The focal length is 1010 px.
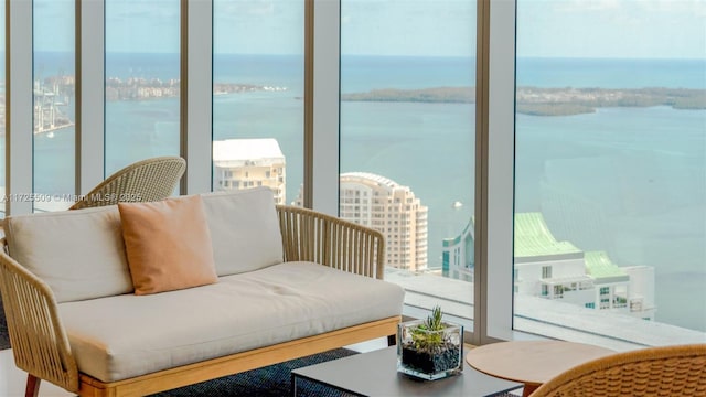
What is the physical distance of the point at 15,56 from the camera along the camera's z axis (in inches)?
321

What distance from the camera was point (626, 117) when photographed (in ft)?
14.0

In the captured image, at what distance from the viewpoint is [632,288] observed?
4.29 metres

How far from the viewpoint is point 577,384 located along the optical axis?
2.02 metres

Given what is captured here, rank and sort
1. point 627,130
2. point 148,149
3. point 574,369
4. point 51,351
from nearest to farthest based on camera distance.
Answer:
1. point 574,369
2. point 51,351
3. point 627,130
4. point 148,149

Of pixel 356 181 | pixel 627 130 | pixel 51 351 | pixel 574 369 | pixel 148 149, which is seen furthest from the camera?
pixel 148 149

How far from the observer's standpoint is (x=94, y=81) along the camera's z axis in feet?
23.9

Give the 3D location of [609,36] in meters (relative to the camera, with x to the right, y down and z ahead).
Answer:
(1.09, -0.69, 4.30)

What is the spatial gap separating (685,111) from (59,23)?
526 centimetres

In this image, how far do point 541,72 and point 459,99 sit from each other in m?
0.50

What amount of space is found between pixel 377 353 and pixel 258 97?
9.13 ft

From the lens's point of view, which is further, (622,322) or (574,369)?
(622,322)

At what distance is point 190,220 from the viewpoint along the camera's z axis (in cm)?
432

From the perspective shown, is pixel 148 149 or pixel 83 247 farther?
pixel 148 149

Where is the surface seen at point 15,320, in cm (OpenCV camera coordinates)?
(-125, 45, 377)

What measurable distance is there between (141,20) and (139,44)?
6.6 inches

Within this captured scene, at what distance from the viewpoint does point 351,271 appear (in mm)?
4672

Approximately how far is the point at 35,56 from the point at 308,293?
15.9 ft

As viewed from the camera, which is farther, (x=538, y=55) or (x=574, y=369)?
(x=538, y=55)

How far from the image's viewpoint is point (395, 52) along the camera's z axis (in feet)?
17.3

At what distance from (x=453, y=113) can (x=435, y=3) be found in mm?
553

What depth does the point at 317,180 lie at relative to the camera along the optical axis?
5602 millimetres

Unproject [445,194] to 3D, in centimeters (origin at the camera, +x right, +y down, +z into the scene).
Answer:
(46, -2, 503)
